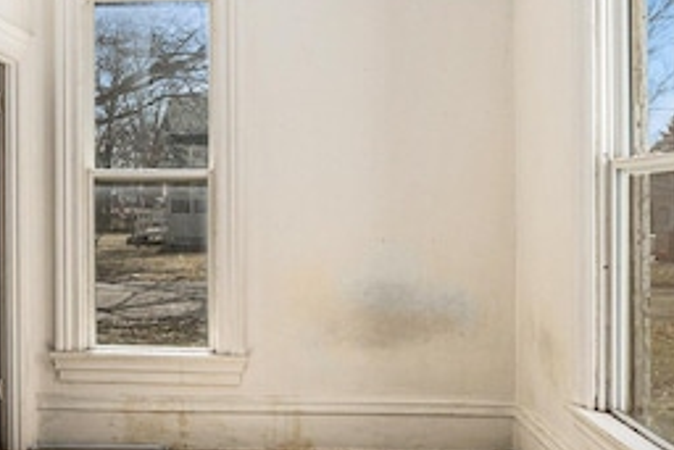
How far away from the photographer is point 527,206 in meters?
4.89

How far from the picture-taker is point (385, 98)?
200 inches

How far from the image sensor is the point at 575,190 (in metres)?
4.07

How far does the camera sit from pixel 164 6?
198 inches

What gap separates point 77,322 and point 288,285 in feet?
3.41

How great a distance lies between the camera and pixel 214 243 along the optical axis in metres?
5.09

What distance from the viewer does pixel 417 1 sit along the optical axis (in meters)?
5.07

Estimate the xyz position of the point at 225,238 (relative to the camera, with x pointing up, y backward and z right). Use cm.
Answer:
(-6, -504, -54)

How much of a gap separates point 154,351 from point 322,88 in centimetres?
152

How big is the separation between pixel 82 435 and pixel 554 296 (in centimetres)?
230

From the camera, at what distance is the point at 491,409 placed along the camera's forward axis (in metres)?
5.16

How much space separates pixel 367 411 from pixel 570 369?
1.22m

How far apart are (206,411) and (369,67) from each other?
1.84 metres

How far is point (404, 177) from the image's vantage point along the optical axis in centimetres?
510

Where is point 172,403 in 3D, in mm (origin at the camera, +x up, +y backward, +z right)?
(-867, -5050, -801)

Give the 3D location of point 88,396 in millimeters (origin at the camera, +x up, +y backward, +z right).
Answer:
(-835, -5024, -1213)

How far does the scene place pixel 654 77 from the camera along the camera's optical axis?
355 centimetres

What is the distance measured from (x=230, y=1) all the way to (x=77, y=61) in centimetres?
80
